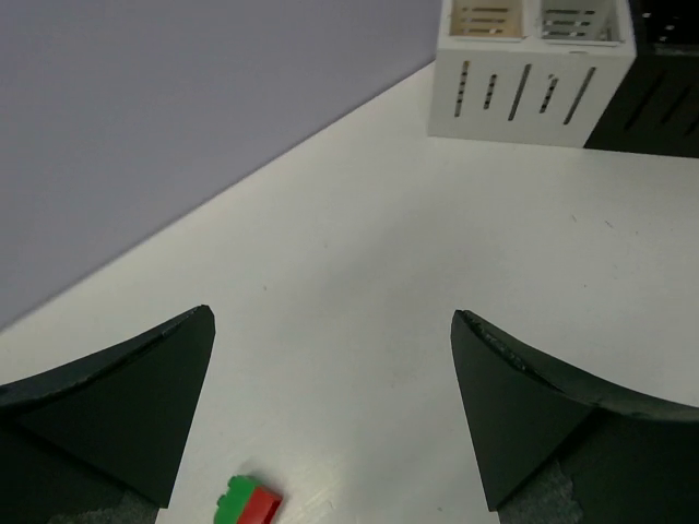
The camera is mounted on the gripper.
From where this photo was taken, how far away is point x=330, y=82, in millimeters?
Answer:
About 523 millimeters
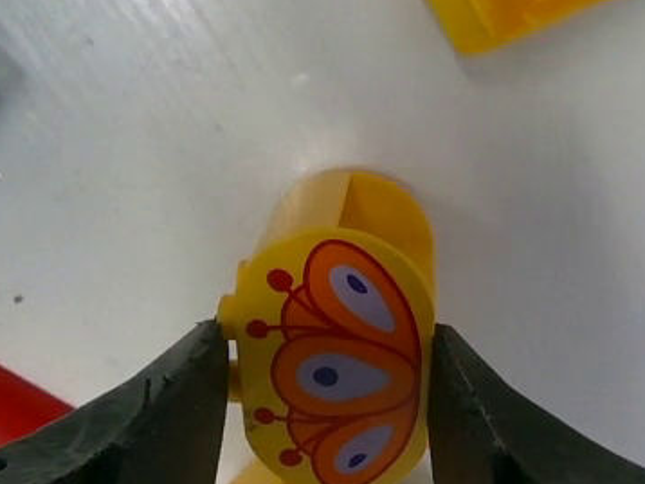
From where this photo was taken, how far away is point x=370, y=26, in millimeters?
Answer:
About 142 millimeters
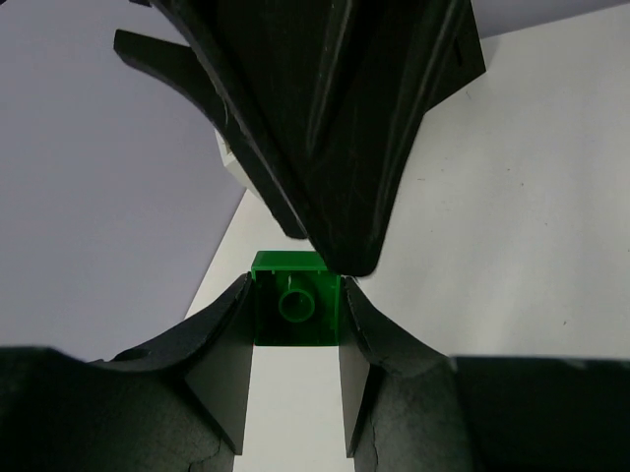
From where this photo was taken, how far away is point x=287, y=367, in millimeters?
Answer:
About 465 millimeters
